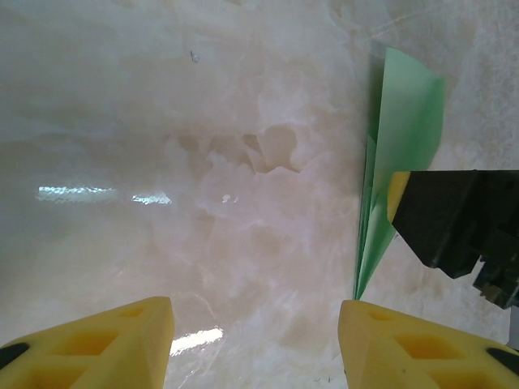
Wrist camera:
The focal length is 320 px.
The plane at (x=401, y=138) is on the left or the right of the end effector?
right
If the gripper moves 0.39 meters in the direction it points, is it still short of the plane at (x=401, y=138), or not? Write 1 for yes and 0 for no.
0
